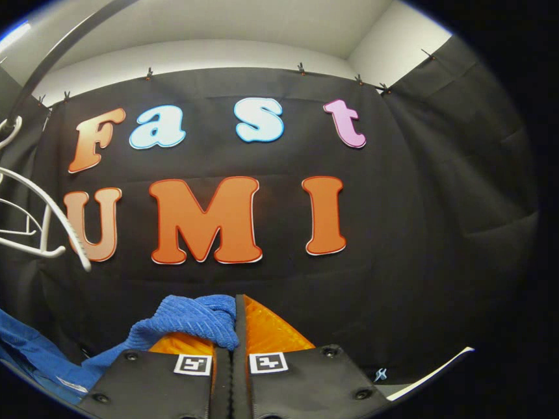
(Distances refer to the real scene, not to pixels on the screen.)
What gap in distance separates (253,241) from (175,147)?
1.867ft

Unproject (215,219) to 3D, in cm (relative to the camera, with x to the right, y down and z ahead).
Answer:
(-23.8, 4.2, 75.3)

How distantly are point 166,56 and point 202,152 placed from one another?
57.36 inches

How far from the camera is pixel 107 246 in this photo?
625 mm

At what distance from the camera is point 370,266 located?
2.846ft

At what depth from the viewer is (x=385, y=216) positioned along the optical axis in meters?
0.948

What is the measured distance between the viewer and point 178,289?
660mm

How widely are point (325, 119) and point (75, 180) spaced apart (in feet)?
4.374

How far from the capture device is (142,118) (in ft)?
2.543

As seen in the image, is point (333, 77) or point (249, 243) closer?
point (249, 243)

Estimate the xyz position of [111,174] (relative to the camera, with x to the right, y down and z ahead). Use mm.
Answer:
(-727, -181, 687)

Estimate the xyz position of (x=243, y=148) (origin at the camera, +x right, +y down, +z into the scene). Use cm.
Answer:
(-14.5, -29.7, 84.8)

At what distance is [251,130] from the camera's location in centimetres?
87.6

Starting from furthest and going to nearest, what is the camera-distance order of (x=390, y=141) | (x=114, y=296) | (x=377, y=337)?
(x=390, y=141) → (x=377, y=337) → (x=114, y=296)

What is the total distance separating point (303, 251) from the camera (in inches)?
31.58

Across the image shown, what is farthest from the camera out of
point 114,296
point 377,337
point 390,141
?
point 390,141

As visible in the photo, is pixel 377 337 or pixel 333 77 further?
pixel 333 77

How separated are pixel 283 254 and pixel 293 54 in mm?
1966

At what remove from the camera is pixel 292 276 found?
2.520 ft

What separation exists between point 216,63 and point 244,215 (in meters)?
1.460

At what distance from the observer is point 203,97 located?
2.870 feet

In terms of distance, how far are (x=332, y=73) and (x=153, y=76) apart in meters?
1.496

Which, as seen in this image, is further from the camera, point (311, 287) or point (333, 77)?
point (333, 77)
